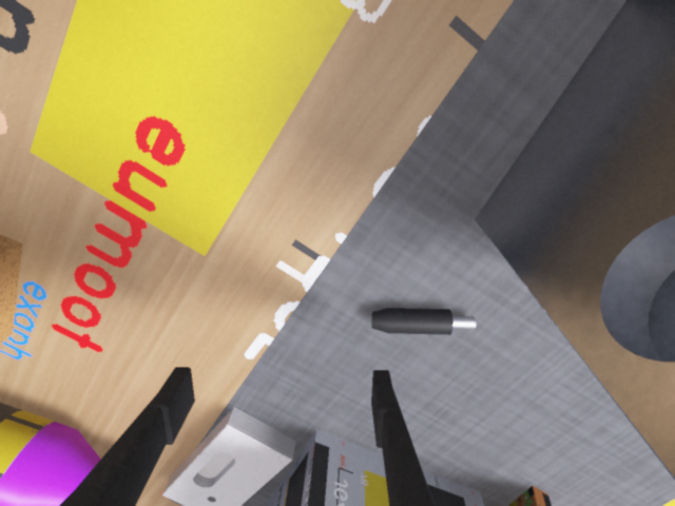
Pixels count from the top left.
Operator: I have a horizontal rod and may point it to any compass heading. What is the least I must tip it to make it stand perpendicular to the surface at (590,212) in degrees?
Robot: 0
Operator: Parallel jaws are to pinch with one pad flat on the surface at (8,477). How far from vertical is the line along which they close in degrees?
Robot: 55
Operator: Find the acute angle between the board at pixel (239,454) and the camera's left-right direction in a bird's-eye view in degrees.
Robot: 53
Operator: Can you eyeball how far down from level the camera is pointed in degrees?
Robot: 64
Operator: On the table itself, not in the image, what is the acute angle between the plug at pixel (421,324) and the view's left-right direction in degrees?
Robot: 1
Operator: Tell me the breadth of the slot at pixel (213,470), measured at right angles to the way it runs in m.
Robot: 0.012
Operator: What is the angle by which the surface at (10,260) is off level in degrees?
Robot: 90
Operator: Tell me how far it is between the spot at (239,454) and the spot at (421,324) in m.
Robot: 0.126
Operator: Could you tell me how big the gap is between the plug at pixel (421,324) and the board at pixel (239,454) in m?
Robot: 0.092
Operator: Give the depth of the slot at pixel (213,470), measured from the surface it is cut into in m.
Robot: 0.006
